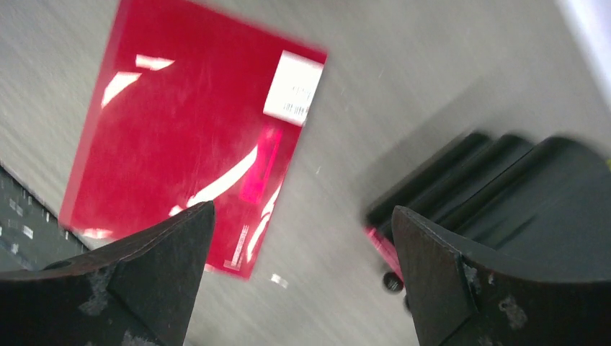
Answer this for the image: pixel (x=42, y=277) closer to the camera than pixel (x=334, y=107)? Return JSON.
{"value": true}

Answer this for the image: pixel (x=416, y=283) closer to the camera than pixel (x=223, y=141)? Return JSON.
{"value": true}

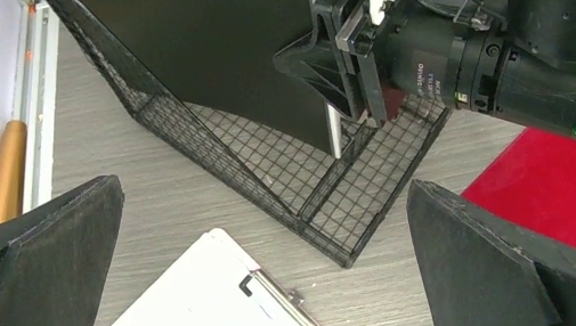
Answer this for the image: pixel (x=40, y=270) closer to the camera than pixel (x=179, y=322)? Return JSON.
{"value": true}

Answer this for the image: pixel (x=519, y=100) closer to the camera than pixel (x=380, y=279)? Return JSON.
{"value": true}

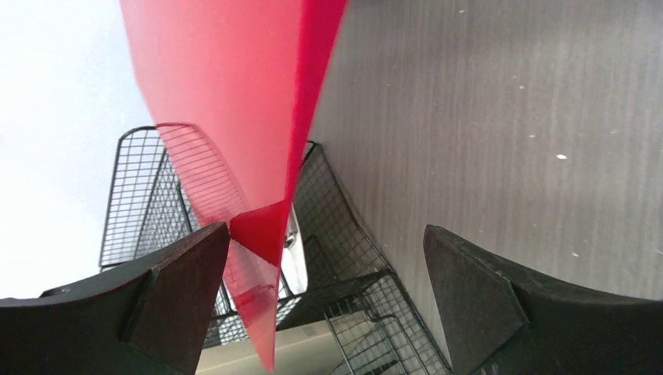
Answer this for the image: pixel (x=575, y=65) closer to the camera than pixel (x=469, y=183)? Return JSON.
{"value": true}

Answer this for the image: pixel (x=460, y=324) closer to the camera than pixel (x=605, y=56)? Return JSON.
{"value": true}

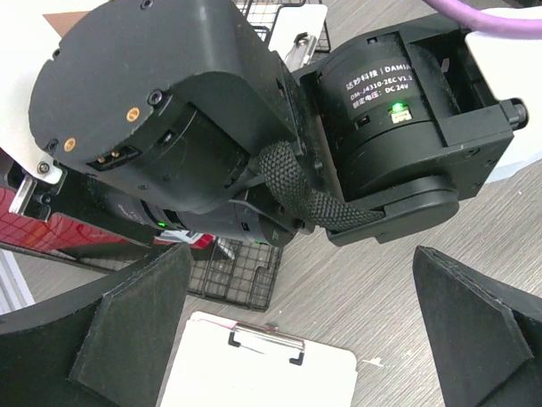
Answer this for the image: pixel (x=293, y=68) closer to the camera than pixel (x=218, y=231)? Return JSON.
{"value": false}

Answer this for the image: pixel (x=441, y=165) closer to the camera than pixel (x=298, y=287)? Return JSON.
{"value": true}

